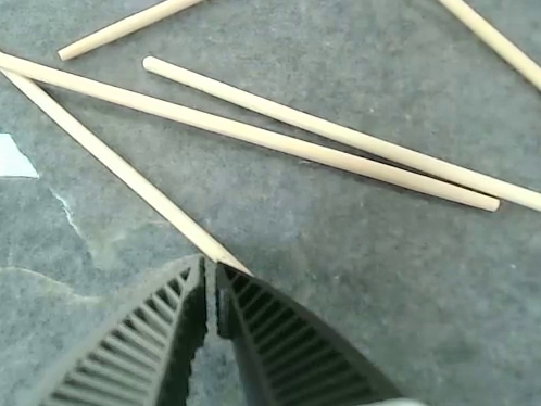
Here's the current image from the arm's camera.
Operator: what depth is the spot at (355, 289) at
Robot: Around 163 mm.
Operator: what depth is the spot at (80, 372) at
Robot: Around 87 mm.
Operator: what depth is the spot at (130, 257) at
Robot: Around 161 mm.
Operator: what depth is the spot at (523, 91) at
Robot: Around 193 mm.
